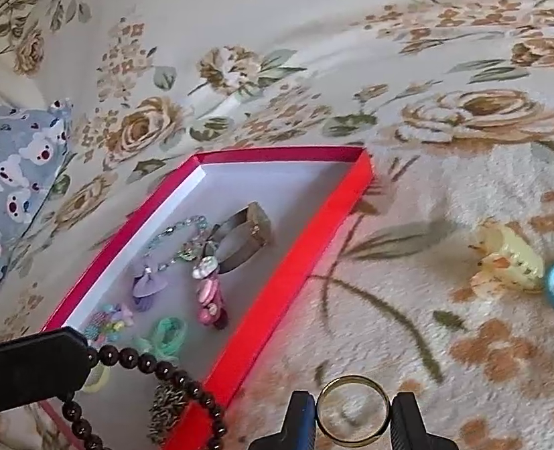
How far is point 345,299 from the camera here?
238 mm

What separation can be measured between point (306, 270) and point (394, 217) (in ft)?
0.232

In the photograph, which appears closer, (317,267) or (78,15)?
(317,267)

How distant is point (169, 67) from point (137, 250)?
37.3 centimetres

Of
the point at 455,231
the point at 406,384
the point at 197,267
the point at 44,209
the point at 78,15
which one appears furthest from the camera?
the point at 44,209

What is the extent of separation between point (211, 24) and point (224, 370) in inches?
21.67

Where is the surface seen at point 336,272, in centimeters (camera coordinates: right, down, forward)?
(3.8, 3.0, 26.0)

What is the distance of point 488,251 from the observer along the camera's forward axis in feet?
0.621

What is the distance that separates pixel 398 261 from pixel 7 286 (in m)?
0.676

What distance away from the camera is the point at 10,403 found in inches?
4.04

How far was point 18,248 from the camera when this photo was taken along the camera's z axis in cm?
70.9

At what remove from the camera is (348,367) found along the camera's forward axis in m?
0.197

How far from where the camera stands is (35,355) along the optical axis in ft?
0.364

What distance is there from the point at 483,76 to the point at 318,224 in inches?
9.97

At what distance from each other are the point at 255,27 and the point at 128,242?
374 mm

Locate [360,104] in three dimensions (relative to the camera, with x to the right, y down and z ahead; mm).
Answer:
(84, -130, 421)

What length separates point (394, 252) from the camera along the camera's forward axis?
0.250 m

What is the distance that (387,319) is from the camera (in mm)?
212

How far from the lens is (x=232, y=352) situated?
0.216m

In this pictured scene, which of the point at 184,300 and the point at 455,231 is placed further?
the point at 184,300

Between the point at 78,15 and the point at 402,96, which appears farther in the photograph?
the point at 78,15

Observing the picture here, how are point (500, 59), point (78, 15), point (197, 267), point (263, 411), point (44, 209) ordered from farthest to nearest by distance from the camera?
point (44, 209) > point (78, 15) > point (500, 59) > point (197, 267) > point (263, 411)

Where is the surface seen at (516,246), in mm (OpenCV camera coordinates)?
(115, 7, 176)
